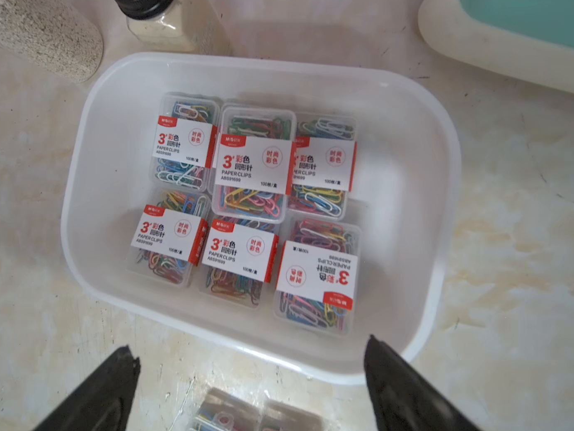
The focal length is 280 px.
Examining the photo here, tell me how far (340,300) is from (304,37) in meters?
0.200

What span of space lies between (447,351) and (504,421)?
0.165 feet

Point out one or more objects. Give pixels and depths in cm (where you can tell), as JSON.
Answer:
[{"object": "black-capped bottle", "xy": [158, 1], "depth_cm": 14.7}, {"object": "white rounded-rectangular plastic storage box", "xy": [413, 177]}]

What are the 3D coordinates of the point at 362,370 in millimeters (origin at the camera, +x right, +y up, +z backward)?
(39, -79, -162)

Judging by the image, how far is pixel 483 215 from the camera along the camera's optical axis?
0.216 metres

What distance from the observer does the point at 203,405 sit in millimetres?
236

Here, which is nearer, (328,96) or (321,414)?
(328,96)

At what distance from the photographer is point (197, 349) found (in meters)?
0.241

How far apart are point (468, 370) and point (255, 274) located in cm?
16.1

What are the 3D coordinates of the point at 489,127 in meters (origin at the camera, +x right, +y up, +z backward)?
(0.142, 0.059, -0.217)

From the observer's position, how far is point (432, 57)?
0.224m

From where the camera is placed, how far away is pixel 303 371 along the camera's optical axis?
0.537ft

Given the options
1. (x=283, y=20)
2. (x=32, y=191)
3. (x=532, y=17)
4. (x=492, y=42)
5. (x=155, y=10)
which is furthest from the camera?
(x=32, y=191)

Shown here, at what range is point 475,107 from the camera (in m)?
0.219

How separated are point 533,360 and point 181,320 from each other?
0.234 m

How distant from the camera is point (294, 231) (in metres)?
0.211

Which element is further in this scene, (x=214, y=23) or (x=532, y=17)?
(x=214, y=23)

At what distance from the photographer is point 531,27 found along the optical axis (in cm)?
17.7
